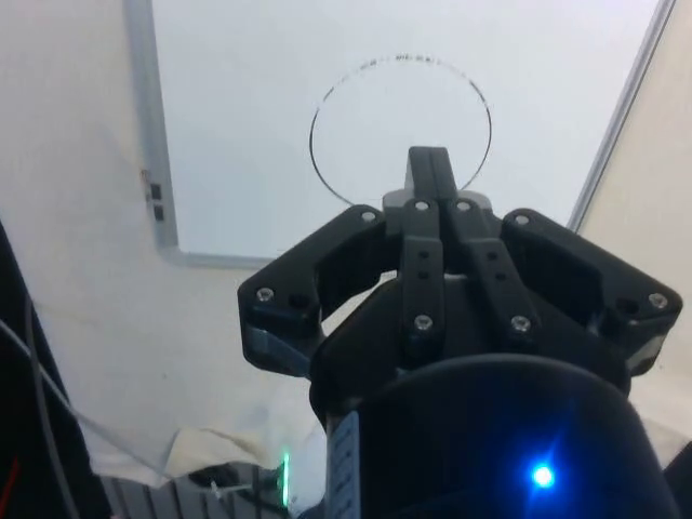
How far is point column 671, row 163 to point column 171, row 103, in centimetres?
Straight line: 42.5cm.
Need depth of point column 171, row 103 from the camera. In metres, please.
The depth is 0.526m.
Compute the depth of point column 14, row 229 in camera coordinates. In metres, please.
0.626m.
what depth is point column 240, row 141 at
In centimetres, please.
Close to 54.9cm.
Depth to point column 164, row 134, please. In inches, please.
I'd estimate 21.4in.
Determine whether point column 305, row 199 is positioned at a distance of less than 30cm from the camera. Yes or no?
no
